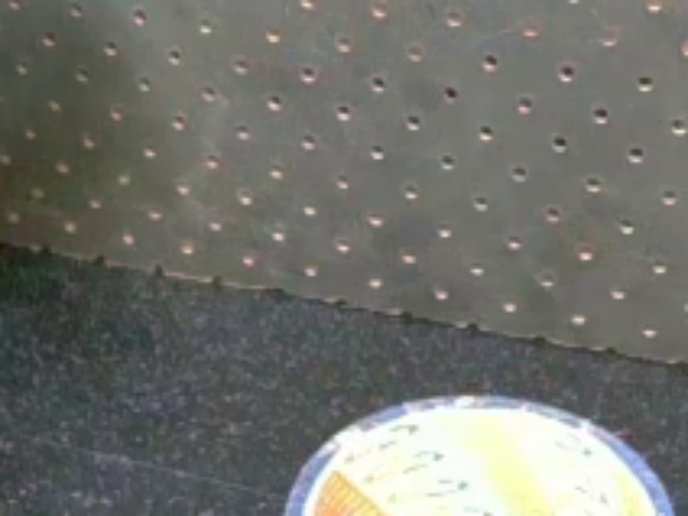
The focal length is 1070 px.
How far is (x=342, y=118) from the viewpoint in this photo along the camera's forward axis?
0.381m

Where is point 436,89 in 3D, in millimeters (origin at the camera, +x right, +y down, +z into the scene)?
(33, -58, 363)

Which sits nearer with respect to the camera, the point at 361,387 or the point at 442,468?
the point at 442,468

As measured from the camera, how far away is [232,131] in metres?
0.401

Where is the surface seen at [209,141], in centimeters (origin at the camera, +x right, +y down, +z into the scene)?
(-4.8, -4.4, 40.6)

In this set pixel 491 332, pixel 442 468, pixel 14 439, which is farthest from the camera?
pixel 491 332

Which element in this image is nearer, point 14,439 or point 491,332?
point 14,439

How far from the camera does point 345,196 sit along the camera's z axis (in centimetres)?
39.5

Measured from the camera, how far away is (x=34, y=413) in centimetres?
37.1

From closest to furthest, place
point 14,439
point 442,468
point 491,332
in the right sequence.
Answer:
point 442,468, point 14,439, point 491,332

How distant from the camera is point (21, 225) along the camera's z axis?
1.503 feet

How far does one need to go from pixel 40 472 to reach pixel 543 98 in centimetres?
19.9

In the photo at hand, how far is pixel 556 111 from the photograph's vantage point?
0.350 meters

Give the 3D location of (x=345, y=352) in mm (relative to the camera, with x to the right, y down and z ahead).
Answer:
(2, 34, 392)

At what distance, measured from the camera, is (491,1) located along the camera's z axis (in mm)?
341

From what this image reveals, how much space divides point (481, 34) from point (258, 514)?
0.550ft

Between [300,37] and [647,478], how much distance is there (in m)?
0.199

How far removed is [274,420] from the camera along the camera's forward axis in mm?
362

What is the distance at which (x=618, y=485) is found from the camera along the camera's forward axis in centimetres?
26.1

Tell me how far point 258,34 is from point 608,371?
173 millimetres

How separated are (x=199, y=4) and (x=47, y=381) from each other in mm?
141

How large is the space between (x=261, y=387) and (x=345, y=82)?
4.33 inches
